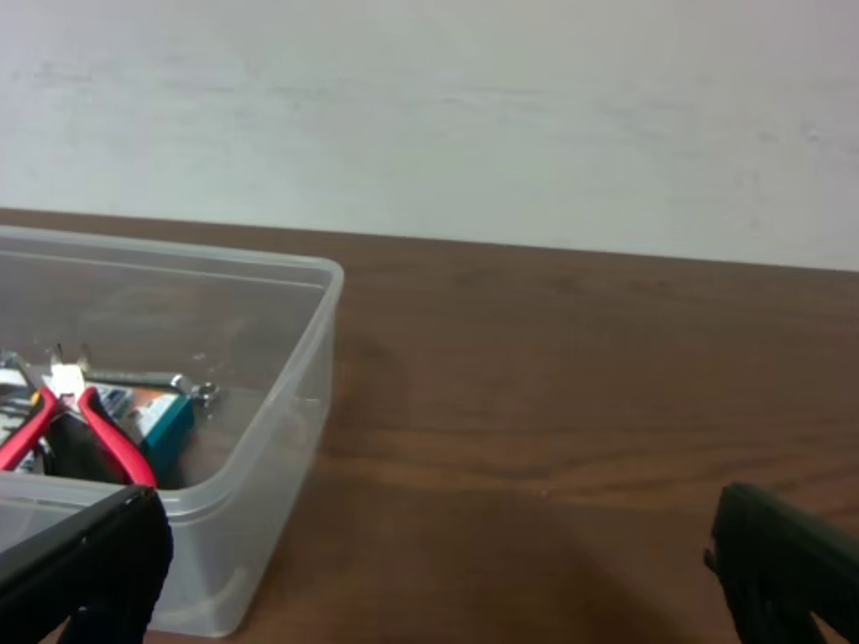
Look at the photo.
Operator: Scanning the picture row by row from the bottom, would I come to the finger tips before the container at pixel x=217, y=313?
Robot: Yes.
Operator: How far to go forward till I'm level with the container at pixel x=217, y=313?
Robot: Approximately 25.0 cm.
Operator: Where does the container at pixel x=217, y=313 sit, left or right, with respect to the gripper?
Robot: Left, I think.
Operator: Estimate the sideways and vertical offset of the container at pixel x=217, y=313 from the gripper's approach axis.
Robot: Shift 13.1 cm left and 7.2 cm down.
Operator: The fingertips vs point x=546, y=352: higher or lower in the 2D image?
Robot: In the 2D image, the fingertips appear lower than point x=546, y=352.
